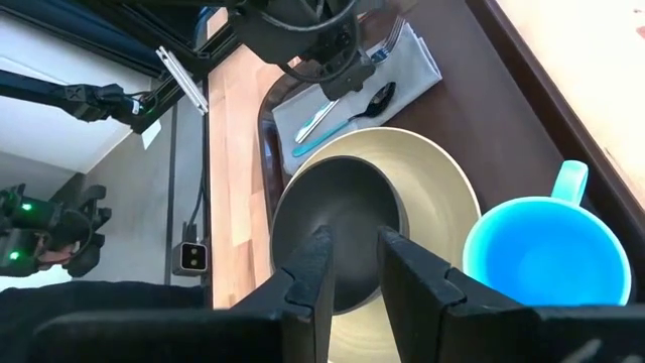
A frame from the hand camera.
depth gap pixel (396,15) vs pixel (420,289) - 0.377 metres
farther from lens, pixel (536,217) or pixel (607,44) - pixel (607,44)
viewer distance to pixel (342,309) - 0.294 metres
camera range to pixel (449,75) - 0.378 metres
